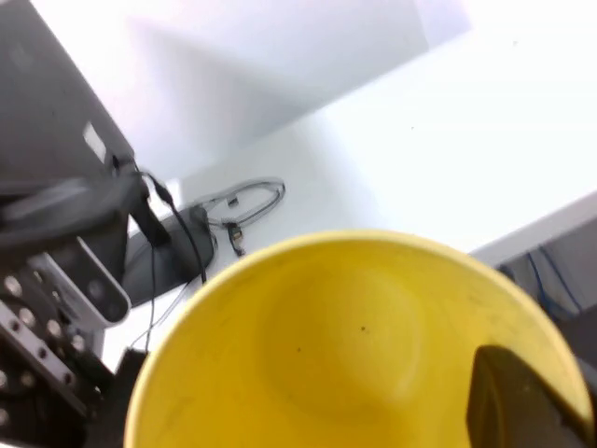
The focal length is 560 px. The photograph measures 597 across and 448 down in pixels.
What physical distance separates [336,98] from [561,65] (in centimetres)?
37.5

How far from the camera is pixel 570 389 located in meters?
0.096

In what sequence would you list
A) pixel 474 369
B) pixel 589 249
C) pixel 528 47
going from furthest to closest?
pixel 528 47 → pixel 589 249 → pixel 474 369

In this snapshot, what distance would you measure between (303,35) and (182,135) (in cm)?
26.8

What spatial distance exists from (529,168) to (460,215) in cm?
8.9

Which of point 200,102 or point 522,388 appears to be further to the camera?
point 200,102

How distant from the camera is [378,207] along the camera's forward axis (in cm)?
69.4

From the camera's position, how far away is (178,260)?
29.53 inches

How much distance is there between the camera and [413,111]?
835 mm

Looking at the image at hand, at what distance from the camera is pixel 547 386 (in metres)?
0.097

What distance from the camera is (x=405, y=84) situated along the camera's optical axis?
91.3 centimetres

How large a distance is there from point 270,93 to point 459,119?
35.1cm

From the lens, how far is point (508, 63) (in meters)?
0.810

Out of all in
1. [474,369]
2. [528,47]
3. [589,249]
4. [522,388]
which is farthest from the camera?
[528,47]

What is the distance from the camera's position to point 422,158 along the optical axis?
732 mm

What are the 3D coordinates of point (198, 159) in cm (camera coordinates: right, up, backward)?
(-16.8, 13.1, -101.9)

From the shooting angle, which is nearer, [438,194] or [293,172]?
[438,194]

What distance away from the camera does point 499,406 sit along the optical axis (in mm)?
90

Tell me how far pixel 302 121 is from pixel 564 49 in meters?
0.411

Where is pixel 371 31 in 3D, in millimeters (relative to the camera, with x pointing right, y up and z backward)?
(134, 333, -943)

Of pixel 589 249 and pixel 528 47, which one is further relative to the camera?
pixel 528 47

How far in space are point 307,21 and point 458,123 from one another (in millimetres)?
317

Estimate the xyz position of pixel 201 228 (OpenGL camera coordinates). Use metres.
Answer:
(-0.127, 0.005, -0.800)
